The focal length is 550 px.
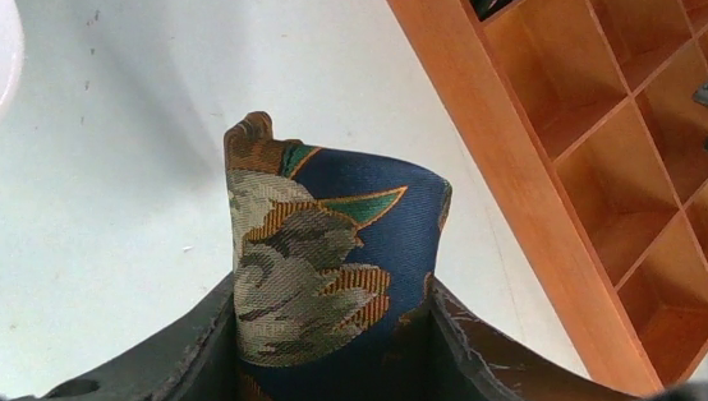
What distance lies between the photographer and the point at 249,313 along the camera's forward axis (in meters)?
0.10

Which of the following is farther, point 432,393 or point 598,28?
point 598,28

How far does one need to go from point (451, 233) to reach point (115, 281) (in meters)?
0.18

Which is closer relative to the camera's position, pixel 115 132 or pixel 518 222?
pixel 115 132

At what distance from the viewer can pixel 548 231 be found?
321mm

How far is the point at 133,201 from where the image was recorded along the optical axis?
242 mm

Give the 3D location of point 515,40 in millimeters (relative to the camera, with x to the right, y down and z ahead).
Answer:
(102, -101, 352)

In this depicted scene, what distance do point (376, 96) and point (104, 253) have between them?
162mm

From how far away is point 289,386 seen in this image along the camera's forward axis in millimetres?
99

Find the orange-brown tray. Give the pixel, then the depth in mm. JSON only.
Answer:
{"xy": [464, 77], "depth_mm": 302}

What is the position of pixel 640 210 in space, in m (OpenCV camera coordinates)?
(0.187, 0.007, 0.361)

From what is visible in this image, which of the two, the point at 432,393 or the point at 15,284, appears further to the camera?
the point at 15,284

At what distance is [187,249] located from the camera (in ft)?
0.82

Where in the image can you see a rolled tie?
(335, 230)

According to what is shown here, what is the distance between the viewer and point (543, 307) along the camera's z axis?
1.172 ft

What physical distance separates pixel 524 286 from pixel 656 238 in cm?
8.3

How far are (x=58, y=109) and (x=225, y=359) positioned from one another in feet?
0.58

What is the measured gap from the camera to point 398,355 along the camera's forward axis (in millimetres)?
103

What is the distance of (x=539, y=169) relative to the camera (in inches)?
11.75
